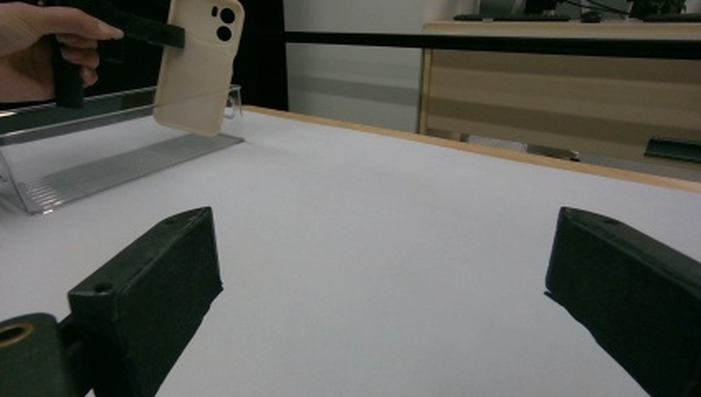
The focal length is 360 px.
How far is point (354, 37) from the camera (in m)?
1.260
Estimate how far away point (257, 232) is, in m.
0.290
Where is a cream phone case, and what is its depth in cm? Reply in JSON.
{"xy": [195, 65], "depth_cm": 42.9}
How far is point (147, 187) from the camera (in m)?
0.366
